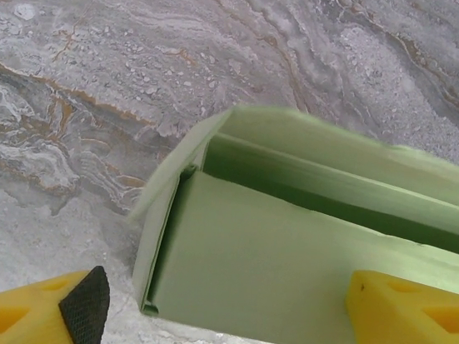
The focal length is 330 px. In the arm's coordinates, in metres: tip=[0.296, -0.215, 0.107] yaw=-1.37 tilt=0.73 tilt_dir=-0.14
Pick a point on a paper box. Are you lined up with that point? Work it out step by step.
Paper box: at (284, 249)
Going straight down, the gripper lands at: (226, 289)
Error right in the image: about 0.015 m
Error up in the image: about 0.010 m
Image right, in the arm's axes = (cos(yaw), sin(yaw)) = (cos(-1.37), sin(-1.37)) = (0.199, -0.980)
Image up, in the arm's axes = (-sin(yaw), cos(yaw)) = (0.980, 0.199)
Move = error right * image right + error up * image up = 0.015 * (0.199, -0.980) + 0.010 * (0.980, 0.199) = (0.013, -0.013) m
Target = tip + move = (0.296, -0.215) + (0.013, -0.013) = (0.309, -0.228) m
Distance to move = sqrt(0.013^2 + (-0.013)^2) = 0.018 m
Lined up (within 0.02 m)? 0.018 < 0.02, so yes
